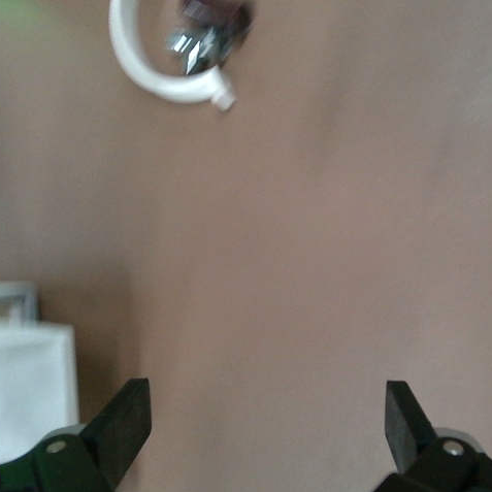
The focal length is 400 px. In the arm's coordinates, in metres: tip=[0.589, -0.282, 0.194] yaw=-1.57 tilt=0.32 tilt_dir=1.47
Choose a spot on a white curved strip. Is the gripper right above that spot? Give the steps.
White curved strip: pixel (157, 84)
Spot straight below the gripper: (352, 308)
Offset right in the picture ≈ -0.179 m
Offset up in the picture ≈ 0.212 m
Picture right, in the arm's axes = (cos(yaw), sin(yaw)) = (cos(-1.57), sin(-1.57)) = (0.001, -1.000)
Picture up, in the arm's axes = (-sin(yaw), cos(yaw)) = (1.000, 0.001)
Move = offset right × picture right + offset up × picture up = -0.179 × (0.001, -1.000) + 0.212 × (1.000, 0.001) = (0.212, 0.179) m
Target = tip + move = (0.589, -0.282) + (0.212, 0.179) = (0.801, -0.103) m
Distance to move = √(0.212² + 0.179²) = 0.277 m
Lined up (within 0.02 m)? 0.277 ≥ 0.02, so no
